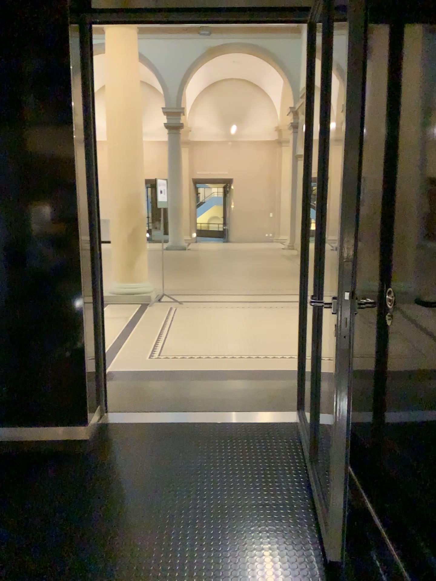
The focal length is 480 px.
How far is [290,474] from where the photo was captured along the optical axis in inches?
102

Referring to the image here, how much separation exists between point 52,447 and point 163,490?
0.82 m

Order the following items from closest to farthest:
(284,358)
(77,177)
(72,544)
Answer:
(72,544)
(77,177)
(284,358)

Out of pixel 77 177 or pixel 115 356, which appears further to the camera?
pixel 115 356

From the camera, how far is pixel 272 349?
4598 mm

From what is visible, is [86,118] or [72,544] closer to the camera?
[72,544]

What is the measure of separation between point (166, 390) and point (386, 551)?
6.81 feet

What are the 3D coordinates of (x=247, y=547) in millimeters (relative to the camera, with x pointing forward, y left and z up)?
(2096, -132, -1141)

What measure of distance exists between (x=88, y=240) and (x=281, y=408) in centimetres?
175

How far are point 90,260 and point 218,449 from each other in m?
1.43

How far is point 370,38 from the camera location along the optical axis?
6.73 feet

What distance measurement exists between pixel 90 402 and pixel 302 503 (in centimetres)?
138

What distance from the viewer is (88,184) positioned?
3076 mm

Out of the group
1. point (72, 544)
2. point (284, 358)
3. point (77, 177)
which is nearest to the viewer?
point (72, 544)

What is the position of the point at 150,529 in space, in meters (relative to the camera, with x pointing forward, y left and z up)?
(2.21, 0.31, -1.12)

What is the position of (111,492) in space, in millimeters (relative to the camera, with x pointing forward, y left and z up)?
(2465, 540, -1064)

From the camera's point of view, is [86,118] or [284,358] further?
[284,358]

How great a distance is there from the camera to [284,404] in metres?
3.46

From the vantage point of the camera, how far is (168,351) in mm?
4605

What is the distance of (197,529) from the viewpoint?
2209 mm

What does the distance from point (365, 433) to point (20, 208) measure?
2326mm

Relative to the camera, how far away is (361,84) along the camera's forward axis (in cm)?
207

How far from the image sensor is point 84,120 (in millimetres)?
2975
